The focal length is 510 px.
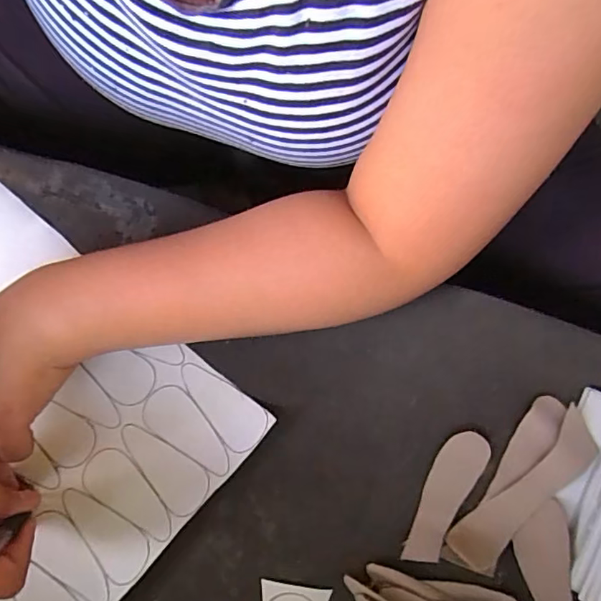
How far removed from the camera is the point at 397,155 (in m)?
0.243

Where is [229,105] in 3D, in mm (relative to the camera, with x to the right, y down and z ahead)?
(-38, -105, 279)

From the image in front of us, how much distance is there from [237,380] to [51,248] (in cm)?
15.9

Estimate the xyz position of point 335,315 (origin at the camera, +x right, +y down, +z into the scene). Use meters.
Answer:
(0.021, 0.009, 0.297)

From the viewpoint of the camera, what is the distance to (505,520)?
304 millimetres

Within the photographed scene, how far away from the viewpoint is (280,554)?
0.313 meters

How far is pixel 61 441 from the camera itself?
0.329m

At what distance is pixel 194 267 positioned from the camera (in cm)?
27.6

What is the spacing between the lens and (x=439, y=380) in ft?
1.081

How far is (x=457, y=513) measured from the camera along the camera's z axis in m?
0.307

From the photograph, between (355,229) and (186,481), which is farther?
(186,481)

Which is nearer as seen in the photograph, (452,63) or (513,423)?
(452,63)

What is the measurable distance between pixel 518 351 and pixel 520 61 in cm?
19.6

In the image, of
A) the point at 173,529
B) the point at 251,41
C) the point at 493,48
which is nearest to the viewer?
the point at 493,48

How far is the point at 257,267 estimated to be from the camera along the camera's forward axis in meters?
0.276

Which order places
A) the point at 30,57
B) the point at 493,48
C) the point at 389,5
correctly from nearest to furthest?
the point at 493,48
the point at 389,5
the point at 30,57

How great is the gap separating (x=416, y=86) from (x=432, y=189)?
0.046 meters

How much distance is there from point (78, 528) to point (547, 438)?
30.5 centimetres

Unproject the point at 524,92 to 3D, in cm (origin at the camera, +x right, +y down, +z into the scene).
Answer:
(8.5, -7.8, 19.4)

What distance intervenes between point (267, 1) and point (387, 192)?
100mm

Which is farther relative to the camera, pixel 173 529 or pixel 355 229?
pixel 173 529

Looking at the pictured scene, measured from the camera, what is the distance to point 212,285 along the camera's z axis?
0.904ft

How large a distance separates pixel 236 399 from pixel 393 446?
10.6cm
